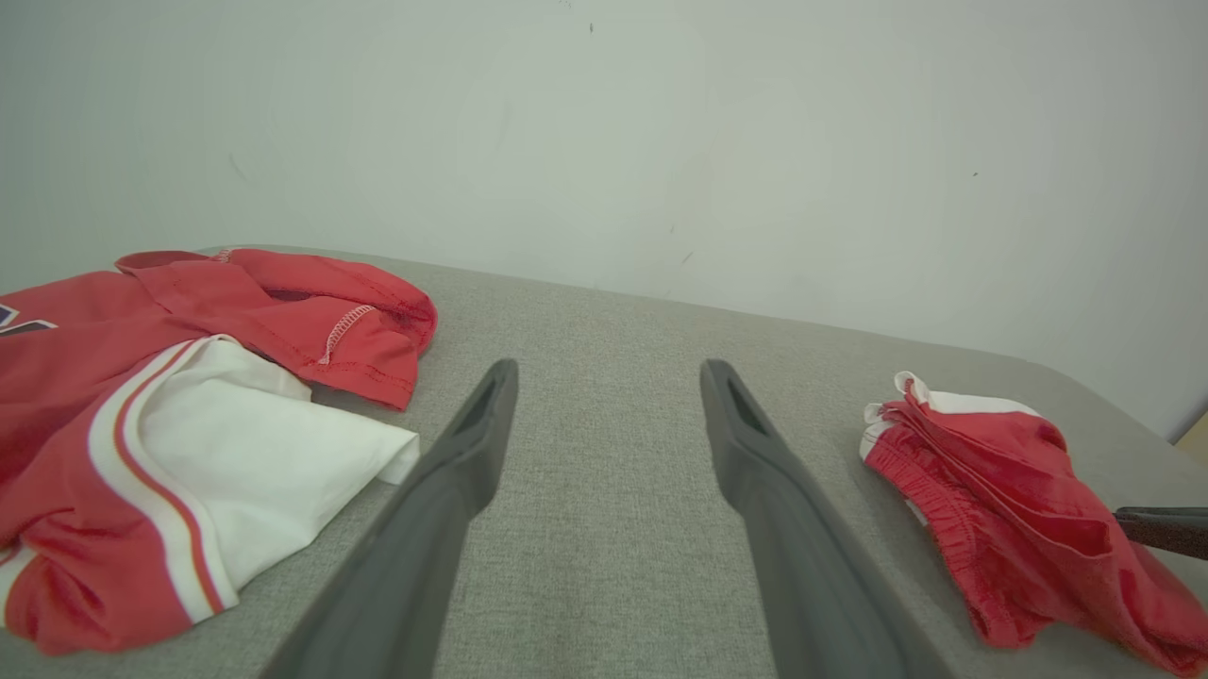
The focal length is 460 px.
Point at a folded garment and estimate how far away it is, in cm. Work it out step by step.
Position in the image: (1000, 510)
Edges: (964, 594), (1090, 490)
Apparent span = sqrt((1090 - 964)^2 + (594 - 490)^2) = 163 px
True span ≈ 7.5 cm
Depth = focal length * true span / apparent span = 460 * 7.5 / 163 = 21.2 cm
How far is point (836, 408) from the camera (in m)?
0.335
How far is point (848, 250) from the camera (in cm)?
65.5
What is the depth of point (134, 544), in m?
0.156
